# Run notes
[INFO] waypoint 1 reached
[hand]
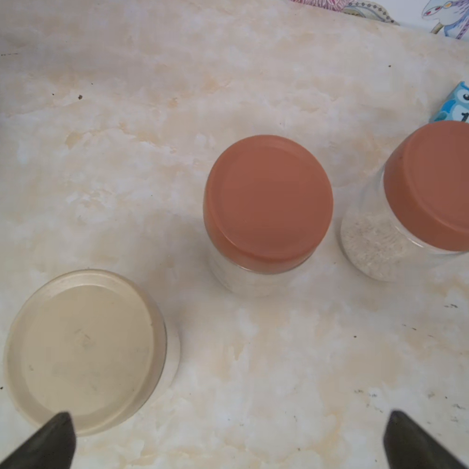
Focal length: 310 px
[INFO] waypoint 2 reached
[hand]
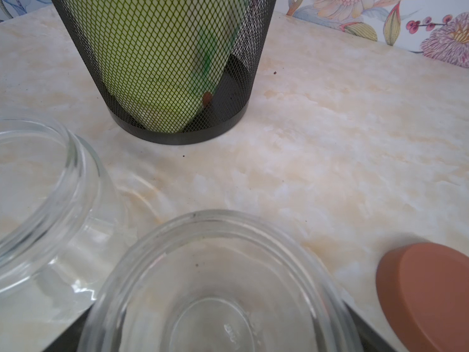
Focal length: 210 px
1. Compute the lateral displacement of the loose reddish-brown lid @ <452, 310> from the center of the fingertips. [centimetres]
Right 16.1 centimetres.
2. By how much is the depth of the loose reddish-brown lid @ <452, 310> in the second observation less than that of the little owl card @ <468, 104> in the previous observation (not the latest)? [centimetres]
20.3 centimetres.
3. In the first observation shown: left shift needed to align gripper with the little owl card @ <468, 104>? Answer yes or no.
No.
